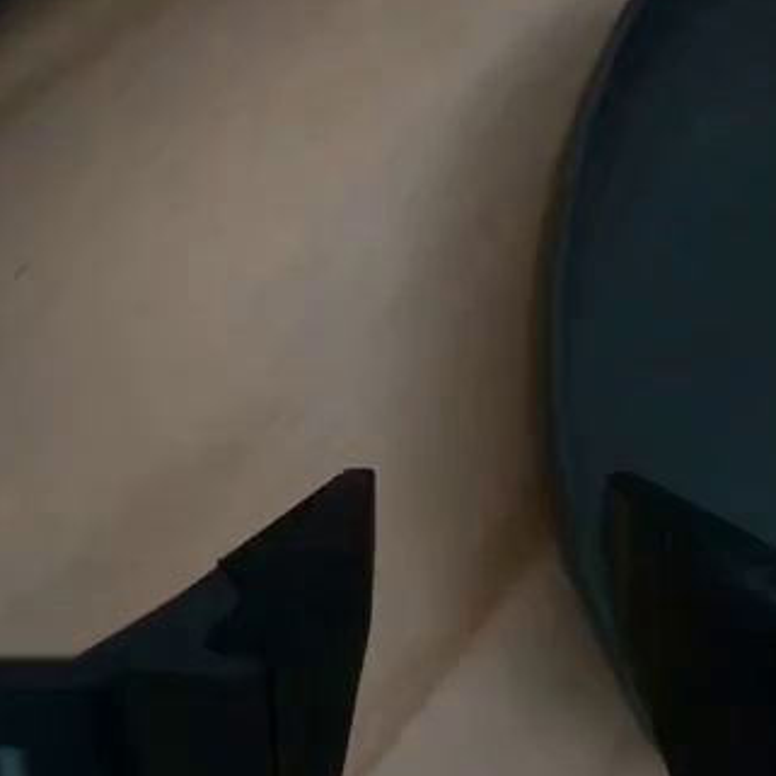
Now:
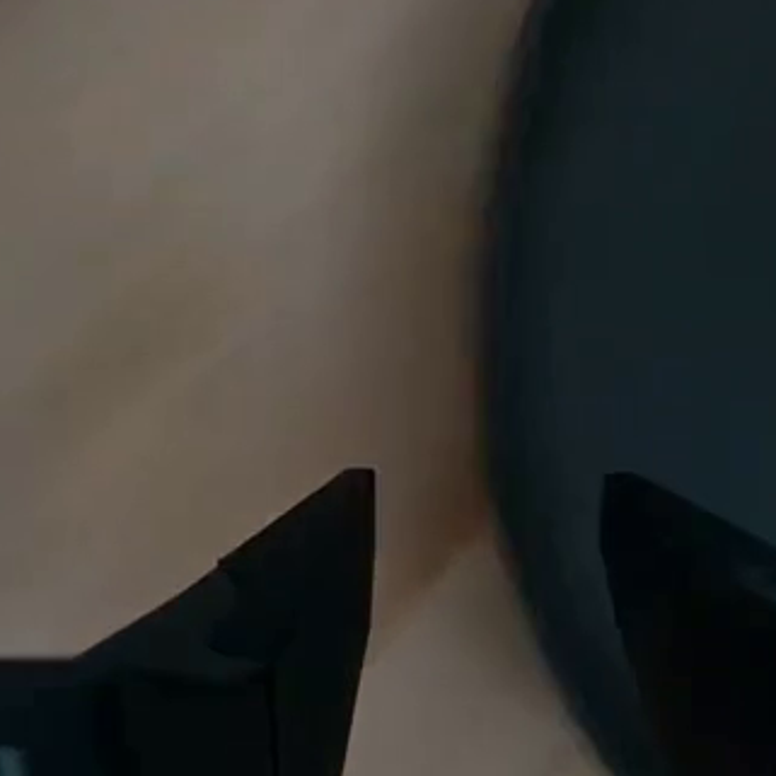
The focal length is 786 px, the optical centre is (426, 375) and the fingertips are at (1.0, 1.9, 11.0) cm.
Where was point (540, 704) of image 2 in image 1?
[595, 726]
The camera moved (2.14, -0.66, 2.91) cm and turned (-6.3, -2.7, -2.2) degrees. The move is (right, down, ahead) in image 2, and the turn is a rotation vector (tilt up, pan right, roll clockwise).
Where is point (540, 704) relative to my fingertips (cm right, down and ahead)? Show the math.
Match in image 1: (595, 726)
Lens distortion: small
With the camera's turn undone = (595, 726) rotated by (6.3, 2.7, 2.2) degrees = (615, 637)
Disparity in x = 615 - 540 = 75 px
Pixels from centre = 615 - 426 = 189 px
Depth = (focal length * move right - pixels from centre * move ahead) / disparity = (786 * 2.14 - 189 * 2.91) / 75 = (1682.04 - 549.99) / 75 = 1132.05 / 75 = 15.1 cm
Right of the camera = (x - centre x) * depth / focal length = (540 - 426) * 15.1 / 786 = 2.2 cm
Down from the camera = (y - centre y) * depth / focal length = (704 - 375) * 15.1 / 786 = 6.3 cm
From the fingertips = (right, down, depth) - fingertips = (2.2, 6.3, 15.1) - (1.0, 1.9, 11.0) = (1.2, 4.4, 4.1) cm
Is that point where the fingertips would close? no
